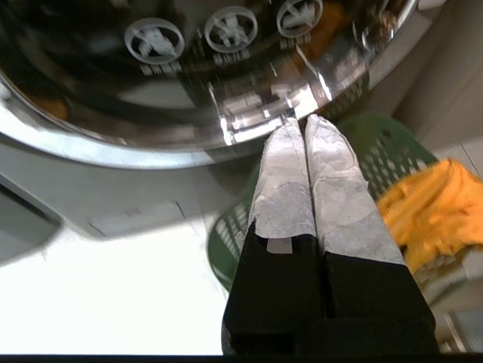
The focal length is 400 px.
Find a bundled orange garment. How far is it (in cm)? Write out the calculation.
Location: (442, 210)
Edge pixels: (426, 169), (462, 249)
Size in the image = sqrt((462 - 426)^2 + (249 - 169)^2) = 88 px
True size ≈ 13.0 cm
Distance = focal length * true size / size in the image = 400 * 13.0 / 88 = 59.1 cm
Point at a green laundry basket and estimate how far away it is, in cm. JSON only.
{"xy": [391, 154], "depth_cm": 70.2}
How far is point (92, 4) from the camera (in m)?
0.309
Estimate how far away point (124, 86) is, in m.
0.404
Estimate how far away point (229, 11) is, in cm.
36.7
